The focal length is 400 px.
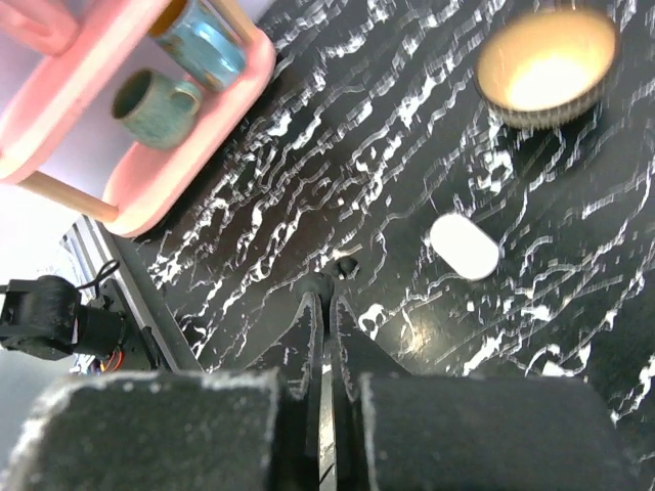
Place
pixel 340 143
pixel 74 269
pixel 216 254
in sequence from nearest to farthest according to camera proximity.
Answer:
pixel 340 143, pixel 216 254, pixel 74 269

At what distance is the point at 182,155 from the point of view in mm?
600

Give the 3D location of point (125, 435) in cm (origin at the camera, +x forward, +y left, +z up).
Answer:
(3.1, 1.6, -1.5)

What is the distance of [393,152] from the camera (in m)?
0.452

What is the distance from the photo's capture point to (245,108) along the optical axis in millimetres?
585

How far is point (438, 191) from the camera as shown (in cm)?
40.7

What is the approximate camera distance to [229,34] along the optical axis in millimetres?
538

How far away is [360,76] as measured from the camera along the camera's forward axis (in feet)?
1.707

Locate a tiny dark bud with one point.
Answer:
(330, 288)

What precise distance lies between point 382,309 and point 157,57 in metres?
0.549

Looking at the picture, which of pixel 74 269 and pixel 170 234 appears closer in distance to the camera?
pixel 170 234

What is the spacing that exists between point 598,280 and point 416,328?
151 mm

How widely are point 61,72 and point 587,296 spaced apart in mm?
631

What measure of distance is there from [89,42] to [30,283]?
0.303 meters

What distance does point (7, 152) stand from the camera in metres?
0.490

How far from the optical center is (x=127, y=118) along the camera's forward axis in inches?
21.54

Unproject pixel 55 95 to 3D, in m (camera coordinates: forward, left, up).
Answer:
(0.483, 0.336, 0.188)

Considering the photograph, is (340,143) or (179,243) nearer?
(340,143)
